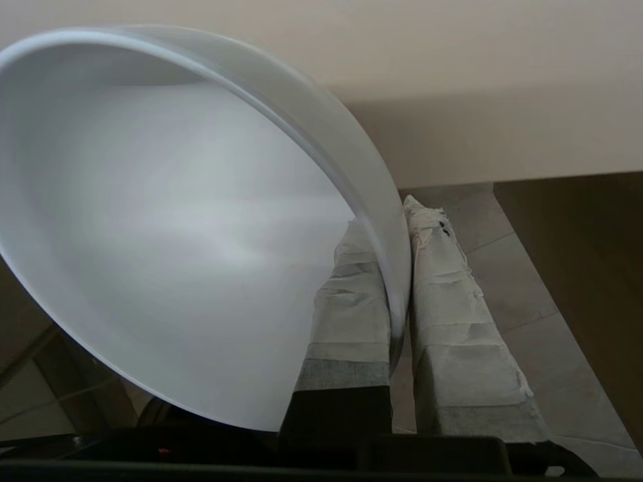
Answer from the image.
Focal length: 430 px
The estimated depth of the surface at (37, 394) from the camera is 1.337 m.
The depth of the surface at (8, 403) minus the depth of the surface at (641, 38) comes out to 1.074 m.
The difference in camera distance, the surface at (556, 245) minus the surface at (524, 41), is 0.475 m.
Going straight from the surface at (37, 394) to the surface at (535, 22) covers 1.583 m.
The depth of the surface at (503, 125) is 0.191 m.
